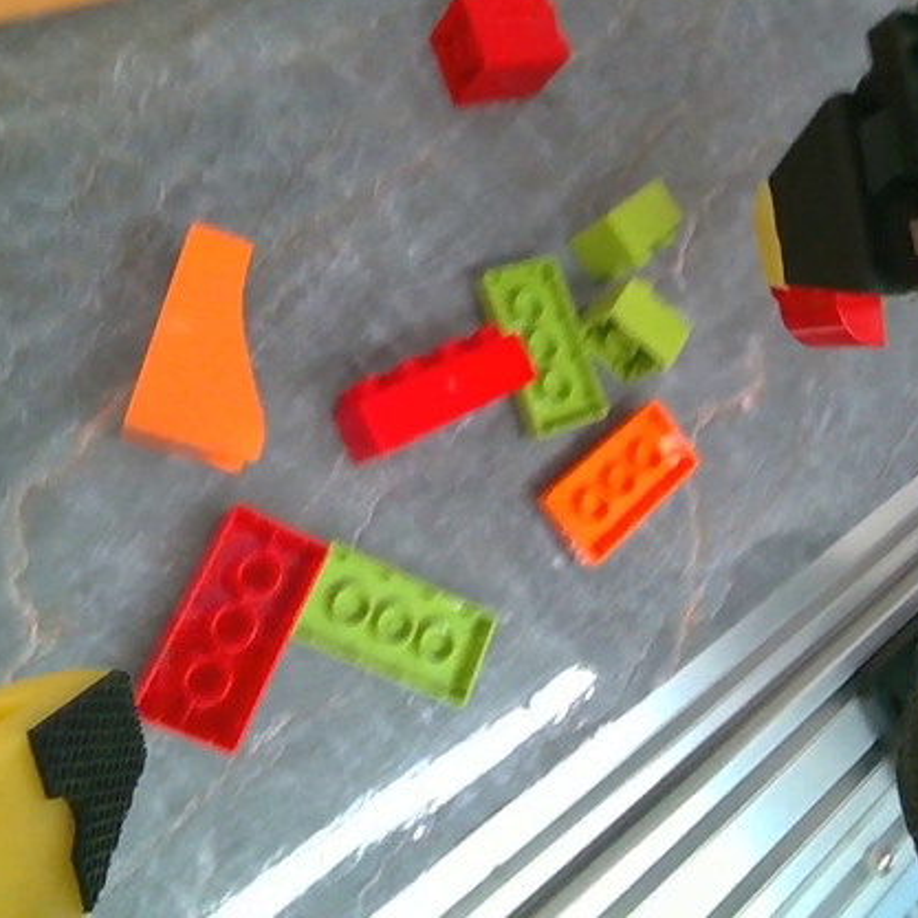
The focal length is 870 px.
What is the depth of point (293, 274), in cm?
30.0
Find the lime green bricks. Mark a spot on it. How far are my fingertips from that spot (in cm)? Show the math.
Where the fingertips would meet: pixel (519, 712), depth ≈ 9.4 cm
Lime green bricks: pixel (575, 322), depth ≈ 32.9 cm
Forward = object depth - fingertip depth = 32.9 - 9.4 = 23.5 cm
Right of the fingertips ≈ 2.4 cm
Down from the fingertips ≈ -6.1 cm
Distance = √(forward² + right² + down²) = √(23.5² + 2.4² + (-6.1)²) = 24.4 cm
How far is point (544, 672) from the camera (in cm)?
31.2
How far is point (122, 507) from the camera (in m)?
0.261
